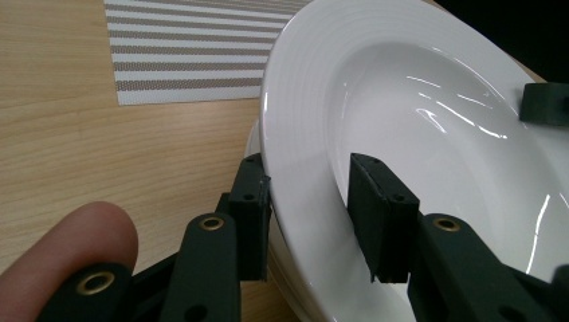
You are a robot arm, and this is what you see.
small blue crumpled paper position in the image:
Small blue crumpled paper not found
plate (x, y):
(418, 134)
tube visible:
N
